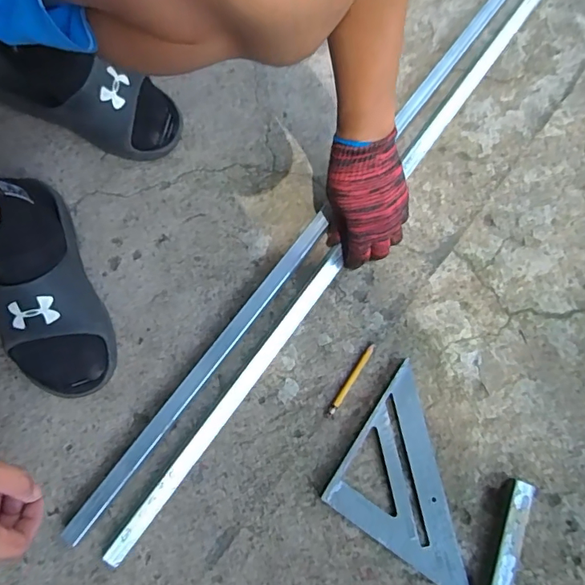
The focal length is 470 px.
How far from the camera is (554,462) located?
0.515m

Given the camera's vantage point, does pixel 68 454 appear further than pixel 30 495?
Yes

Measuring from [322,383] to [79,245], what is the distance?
35.3 centimetres

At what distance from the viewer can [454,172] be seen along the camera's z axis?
2.052 feet

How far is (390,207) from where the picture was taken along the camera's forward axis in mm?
509

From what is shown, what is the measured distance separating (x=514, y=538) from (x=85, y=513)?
17.22 inches

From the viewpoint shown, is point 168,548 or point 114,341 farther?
point 114,341

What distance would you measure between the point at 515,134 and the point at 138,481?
0.634 metres

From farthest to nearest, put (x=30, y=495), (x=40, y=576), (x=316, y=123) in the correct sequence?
(x=316, y=123) → (x=40, y=576) → (x=30, y=495)

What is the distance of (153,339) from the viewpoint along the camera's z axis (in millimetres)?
566

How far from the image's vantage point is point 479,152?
2.072 feet

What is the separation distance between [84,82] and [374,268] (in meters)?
0.427

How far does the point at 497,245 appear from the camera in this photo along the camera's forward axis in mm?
592

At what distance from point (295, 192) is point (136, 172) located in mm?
217

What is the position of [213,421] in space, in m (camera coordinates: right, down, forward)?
(-0.088, 0.142, 0.522)

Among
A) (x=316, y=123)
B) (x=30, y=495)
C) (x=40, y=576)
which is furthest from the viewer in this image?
(x=316, y=123)

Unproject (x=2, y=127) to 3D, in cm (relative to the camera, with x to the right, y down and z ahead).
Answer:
(-41.3, -23.6, 66.3)

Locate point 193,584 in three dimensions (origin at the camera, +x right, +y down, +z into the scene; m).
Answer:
(-0.101, 0.299, 0.486)

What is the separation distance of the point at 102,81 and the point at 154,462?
46.6cm

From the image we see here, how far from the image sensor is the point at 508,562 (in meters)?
0.469

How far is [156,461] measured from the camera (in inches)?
20.43

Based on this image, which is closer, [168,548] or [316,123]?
[168,548]

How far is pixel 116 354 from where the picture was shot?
55.2cm
